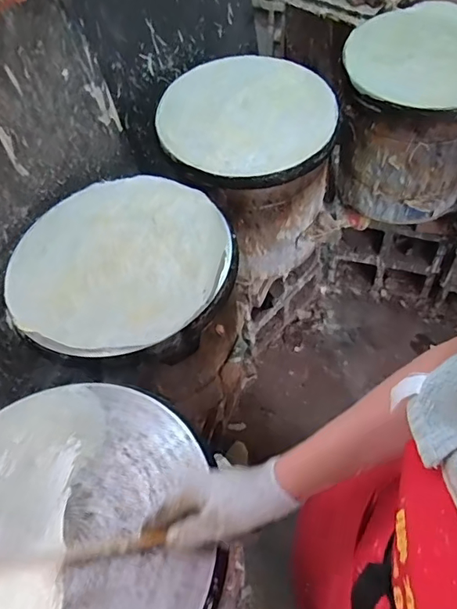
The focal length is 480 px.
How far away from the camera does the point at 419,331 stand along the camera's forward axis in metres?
1.757

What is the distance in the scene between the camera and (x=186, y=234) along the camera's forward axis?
857 mm

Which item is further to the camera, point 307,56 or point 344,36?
point 307,56

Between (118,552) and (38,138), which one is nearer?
(118,552)

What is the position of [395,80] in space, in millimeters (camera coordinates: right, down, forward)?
(386, -516, 1051)

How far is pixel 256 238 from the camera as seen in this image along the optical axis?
117.3 centimetres

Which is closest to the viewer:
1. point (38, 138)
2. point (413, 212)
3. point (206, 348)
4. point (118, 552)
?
point (118, 552)

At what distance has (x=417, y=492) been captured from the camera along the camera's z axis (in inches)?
12.94

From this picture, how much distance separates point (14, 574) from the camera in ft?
1.845

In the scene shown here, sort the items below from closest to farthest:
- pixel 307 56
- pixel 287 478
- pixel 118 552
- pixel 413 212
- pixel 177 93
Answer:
pixel 287 478
pixel 118 552
pixel 177 93
pixel 413 212
pixel 307 56

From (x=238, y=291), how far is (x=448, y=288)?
821 mm

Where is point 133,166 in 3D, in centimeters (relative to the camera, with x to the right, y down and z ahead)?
(-24.9, -36.7, 127.0)

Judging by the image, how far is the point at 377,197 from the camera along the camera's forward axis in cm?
134.4

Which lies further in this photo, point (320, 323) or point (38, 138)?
point (320, 323)

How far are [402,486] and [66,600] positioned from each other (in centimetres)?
40.9

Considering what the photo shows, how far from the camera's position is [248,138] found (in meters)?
0.998

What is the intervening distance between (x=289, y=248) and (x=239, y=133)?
0.355 m

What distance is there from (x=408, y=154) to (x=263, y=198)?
0.436 metres

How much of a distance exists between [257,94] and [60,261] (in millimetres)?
592

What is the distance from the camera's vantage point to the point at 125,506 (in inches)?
23.51

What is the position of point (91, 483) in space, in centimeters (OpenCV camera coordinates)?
(-16.8, 22.2, 61.6)

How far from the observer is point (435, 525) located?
302mm

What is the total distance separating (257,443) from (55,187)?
1.018 m
